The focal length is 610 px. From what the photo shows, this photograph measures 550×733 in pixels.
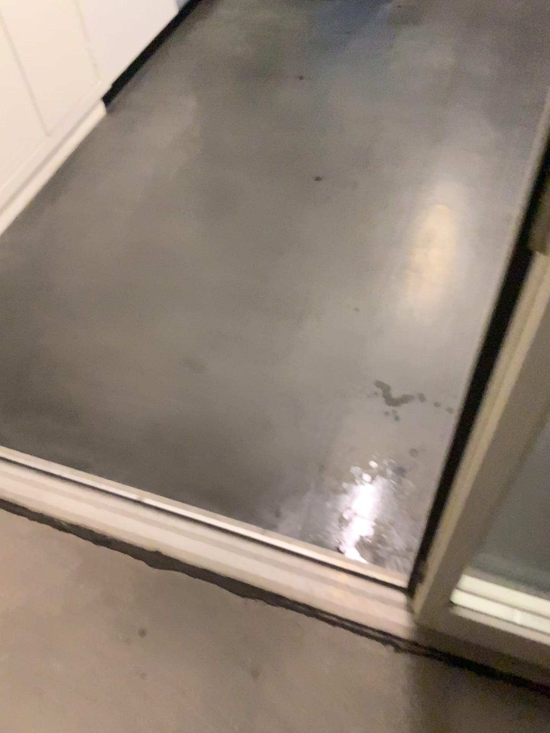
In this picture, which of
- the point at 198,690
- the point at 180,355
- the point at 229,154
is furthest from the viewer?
the point at 229,154

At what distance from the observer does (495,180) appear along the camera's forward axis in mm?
1880

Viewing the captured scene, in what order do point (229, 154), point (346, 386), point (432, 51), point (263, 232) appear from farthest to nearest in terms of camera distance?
point (432, 51) → point (229, 154) → point (263, 232) → point (346, 386)

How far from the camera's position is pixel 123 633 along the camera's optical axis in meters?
1.13

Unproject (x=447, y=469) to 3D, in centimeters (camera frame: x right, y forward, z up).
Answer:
(26, 93, -17)

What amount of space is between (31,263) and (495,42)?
1928 millimetres

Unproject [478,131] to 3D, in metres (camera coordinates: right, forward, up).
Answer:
(0.68, 2.04, 0.75)

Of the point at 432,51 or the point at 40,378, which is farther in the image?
the point at 432,51

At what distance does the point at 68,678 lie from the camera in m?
1.09

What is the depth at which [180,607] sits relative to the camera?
1.15m

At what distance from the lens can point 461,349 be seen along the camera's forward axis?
4.95 feet

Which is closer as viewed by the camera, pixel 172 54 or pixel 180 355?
pixel 180 355

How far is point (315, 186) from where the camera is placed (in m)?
1.93

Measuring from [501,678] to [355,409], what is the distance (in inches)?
23.7

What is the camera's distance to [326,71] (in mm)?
2348

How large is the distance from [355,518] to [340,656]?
10.7 inches

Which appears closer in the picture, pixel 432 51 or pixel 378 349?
pixel 378 349

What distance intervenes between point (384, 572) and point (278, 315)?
0.72 m

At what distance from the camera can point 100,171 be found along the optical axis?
207 centimetres

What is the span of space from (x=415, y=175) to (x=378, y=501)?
3.64 ft

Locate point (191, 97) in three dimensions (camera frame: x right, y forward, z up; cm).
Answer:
(-31, 232, 99)

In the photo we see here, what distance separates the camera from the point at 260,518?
1271 mm

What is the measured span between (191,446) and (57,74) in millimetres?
1359
